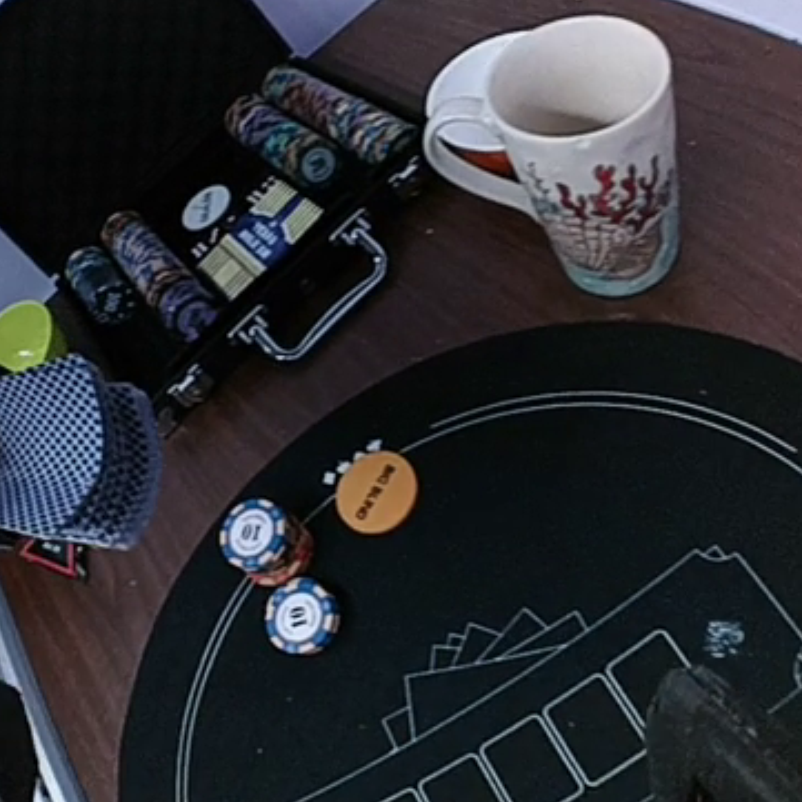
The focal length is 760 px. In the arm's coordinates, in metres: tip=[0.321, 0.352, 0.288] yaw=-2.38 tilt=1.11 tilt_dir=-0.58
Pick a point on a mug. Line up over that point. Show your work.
Mug: at (576, 98)
Going straight down, the gripper lands at: (587, 770)
Error right in the image ≈ 0.069 m
Error up in the image ≈ 0.306 m
Image right, in the arm's axes = (cos(yaw), sin(yaw)) = (cos(-2.38), sin(-2.38)) = (-0.724, -0.690)
Image up, in the arm's axes = (-sin(yaw), cos(yaw)) = (0.690, -0.724)
Move = error right × image right + error up × image up = 0.069 × (-0.724, -0.690) + 0.306 × (0.690, -0.724) = (0.161, -0.269) m
Target = tip + move = (0.321, 0.352) + (0.161, -0.269) = (0.482, 0.083) m
Length of the move = √(0.161² + (-0.269)²) = 0.313 m
Already lined up (within 0.02 m)? 0.313 ≥ 0.02, so no
